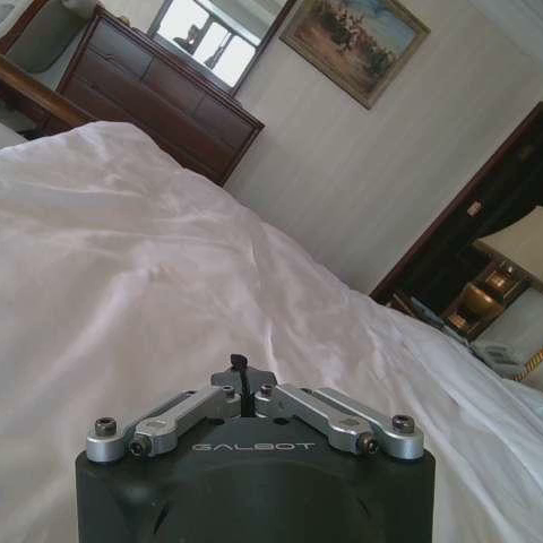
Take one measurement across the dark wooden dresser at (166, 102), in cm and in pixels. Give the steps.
Real span ≈ 112.6 cm
Edge pixels: (78, 49), (245, 151)
Span in pixels = sqrt((245 - 78)^2 + (151 - 49)^2) = 196 px
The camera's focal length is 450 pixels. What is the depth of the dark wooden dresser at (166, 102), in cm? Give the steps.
Distance = focal length * real span / span in pixels = 450 * 112.6 / 196 = 258.5 cm
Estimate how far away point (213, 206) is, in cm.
108.9
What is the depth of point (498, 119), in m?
3.17
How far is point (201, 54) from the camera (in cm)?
297.8
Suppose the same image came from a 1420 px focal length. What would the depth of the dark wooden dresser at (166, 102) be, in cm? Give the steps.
Distance = focal length * real span / span in pixels = 1420 * 112.6 / 196 = 815.8 cm
